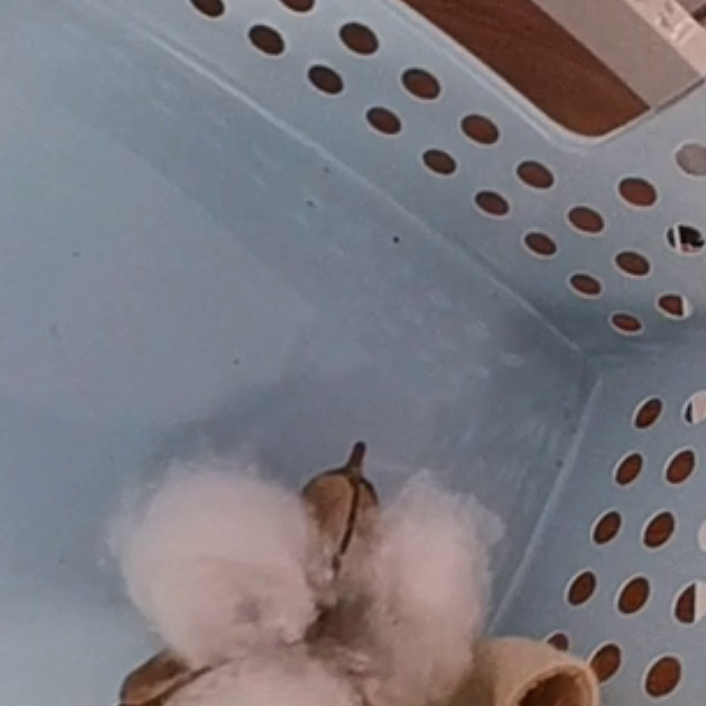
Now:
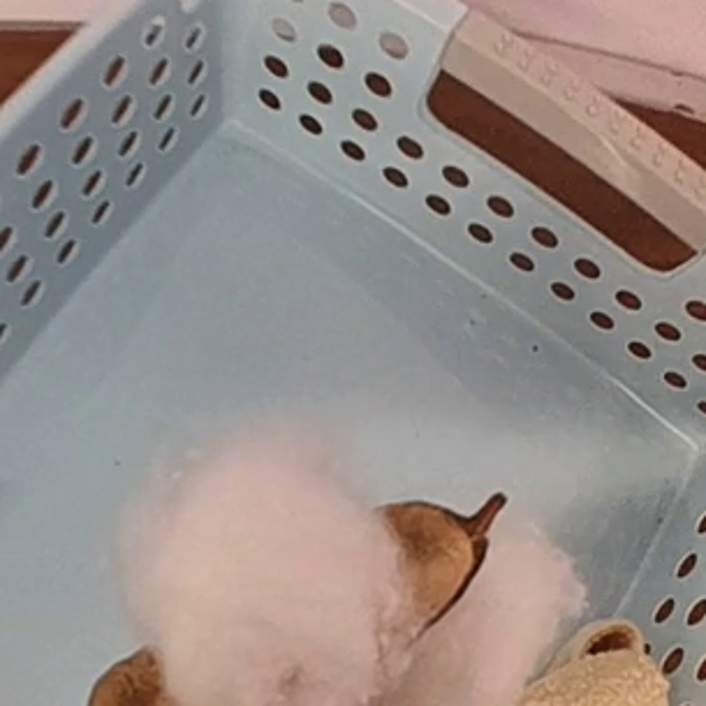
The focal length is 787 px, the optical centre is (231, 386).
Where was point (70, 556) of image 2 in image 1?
out of view
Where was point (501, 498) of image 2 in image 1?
[361, 445]
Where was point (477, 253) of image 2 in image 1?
[320, 108]
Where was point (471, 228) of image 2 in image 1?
[312, 71]
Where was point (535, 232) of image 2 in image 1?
[408, 76]
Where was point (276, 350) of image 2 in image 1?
[34, 246]
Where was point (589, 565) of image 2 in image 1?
[474, 529]
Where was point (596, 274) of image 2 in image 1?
[491, 137]
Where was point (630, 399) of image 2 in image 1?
[519, 307]
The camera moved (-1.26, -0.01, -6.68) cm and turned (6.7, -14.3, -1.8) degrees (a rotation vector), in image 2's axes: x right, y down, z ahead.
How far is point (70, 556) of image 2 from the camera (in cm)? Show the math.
In image 1: out of view, so can't triangulate
Estimated depth ≈ 21.0 cm
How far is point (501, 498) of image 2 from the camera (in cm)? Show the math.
In image 1: (361, 445)
Lens distortion: too large to triangulate
Estimated depth ≈ 21.3 cm
